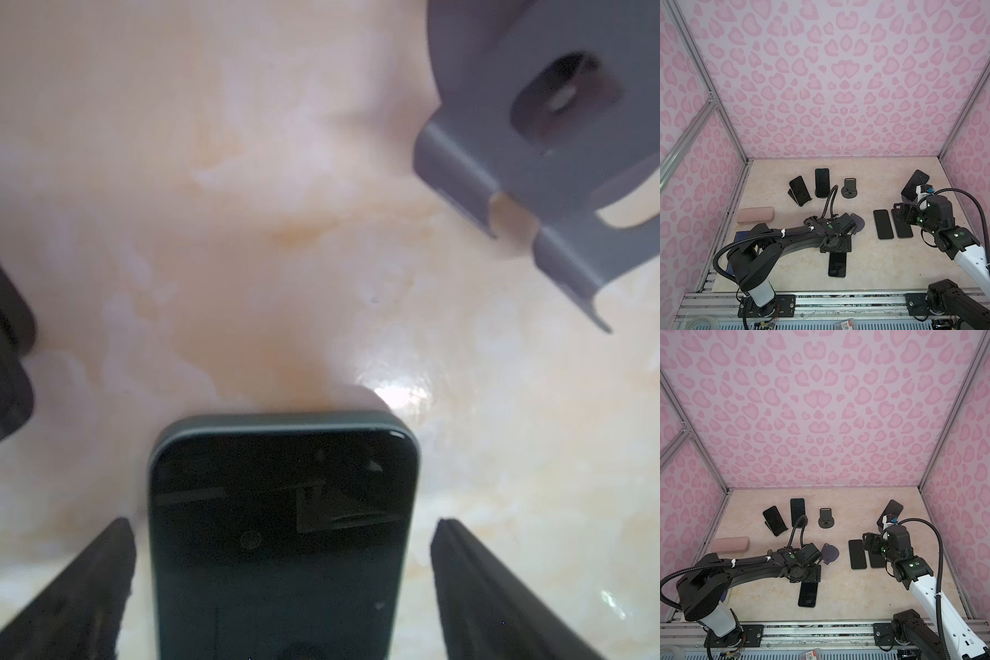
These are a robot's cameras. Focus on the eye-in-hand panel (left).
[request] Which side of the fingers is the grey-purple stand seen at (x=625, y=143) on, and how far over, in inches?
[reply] right: 2.4in
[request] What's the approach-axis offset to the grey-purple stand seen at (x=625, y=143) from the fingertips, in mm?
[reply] 10mm
